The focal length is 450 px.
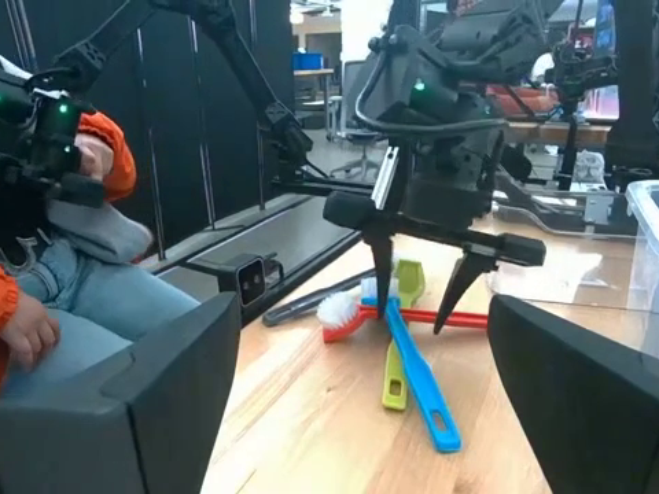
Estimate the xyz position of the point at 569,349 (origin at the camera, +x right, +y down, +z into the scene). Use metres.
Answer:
(0.041, 0.018, 0.076)

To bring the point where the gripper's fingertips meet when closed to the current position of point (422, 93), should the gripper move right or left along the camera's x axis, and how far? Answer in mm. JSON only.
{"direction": "right", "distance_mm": 58}

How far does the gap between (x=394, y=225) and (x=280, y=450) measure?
20.4cm

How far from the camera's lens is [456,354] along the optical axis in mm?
402

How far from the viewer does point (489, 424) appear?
1.062ft

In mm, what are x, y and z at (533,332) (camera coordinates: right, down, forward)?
(40, 17, 87)

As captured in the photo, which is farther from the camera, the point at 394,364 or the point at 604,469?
the point at 394,364

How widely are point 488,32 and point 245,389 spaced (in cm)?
33.7

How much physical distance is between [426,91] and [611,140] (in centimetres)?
47.2

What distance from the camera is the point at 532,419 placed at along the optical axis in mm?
88

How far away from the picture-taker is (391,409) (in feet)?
1.117

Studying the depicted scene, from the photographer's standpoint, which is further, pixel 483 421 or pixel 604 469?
pixel 483 421

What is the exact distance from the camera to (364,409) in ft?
1.122

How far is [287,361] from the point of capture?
0.401 metres

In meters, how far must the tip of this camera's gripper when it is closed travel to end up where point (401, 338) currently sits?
0.293

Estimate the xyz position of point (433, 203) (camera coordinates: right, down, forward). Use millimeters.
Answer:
(83, -35, 360)

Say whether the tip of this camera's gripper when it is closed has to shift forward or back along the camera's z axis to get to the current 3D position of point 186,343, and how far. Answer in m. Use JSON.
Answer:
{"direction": "back", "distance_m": 0.032}

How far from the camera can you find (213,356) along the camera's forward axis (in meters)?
0.087

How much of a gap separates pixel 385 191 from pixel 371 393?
170mm

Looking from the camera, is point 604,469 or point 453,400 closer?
point 604,469

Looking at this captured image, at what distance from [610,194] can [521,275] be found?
0.905 ft

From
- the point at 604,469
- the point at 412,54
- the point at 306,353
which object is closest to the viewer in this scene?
the point at 604,469

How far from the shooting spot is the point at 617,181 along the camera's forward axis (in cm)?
67.4

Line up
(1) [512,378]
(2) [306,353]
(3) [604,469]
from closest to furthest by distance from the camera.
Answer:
(3) [604,469]
(1) [512,378]
(2) [306,353]

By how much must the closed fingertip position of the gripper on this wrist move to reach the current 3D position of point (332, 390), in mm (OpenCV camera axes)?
(-6, 99, 255)

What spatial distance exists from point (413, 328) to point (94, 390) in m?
0.405

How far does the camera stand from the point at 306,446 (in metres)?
0.311
